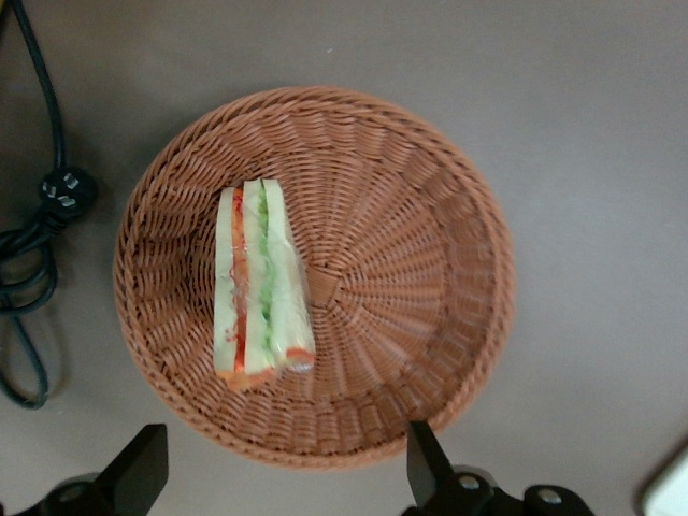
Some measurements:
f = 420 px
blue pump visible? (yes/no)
No.

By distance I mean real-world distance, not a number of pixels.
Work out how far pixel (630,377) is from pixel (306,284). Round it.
~30 centimeters.

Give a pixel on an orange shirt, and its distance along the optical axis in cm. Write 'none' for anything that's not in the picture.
none

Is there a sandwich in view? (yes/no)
Yes.

